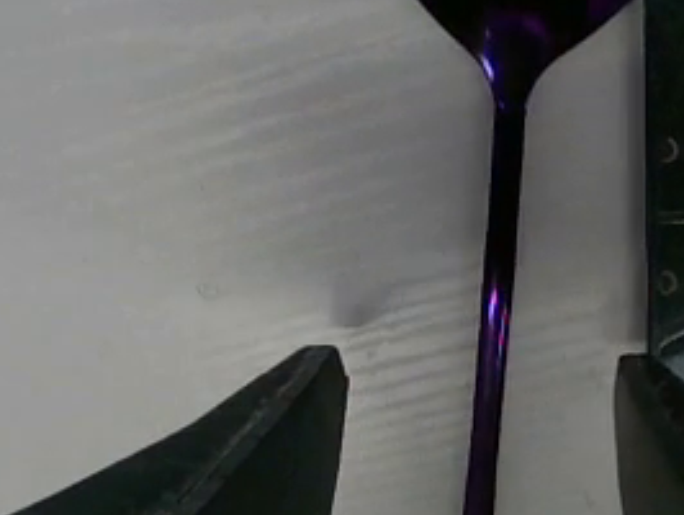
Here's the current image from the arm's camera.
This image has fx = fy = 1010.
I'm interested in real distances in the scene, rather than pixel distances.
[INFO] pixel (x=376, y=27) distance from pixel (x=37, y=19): 46 mm
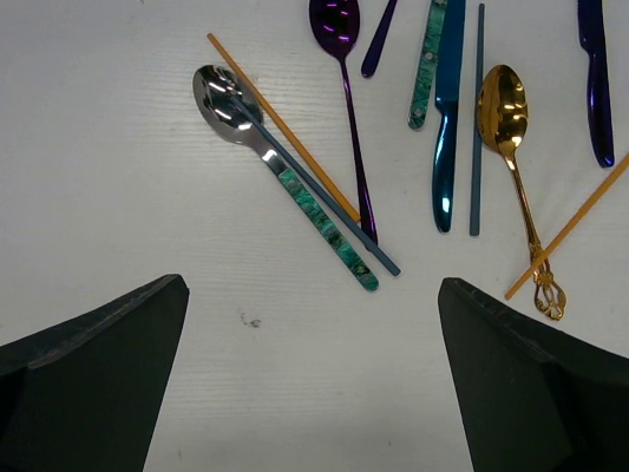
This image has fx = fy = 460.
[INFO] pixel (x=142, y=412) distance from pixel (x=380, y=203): 270 mm
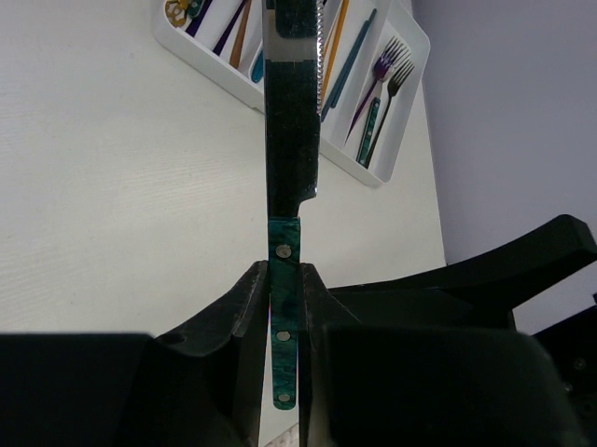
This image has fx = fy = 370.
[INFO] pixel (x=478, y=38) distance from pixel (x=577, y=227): 581 mm
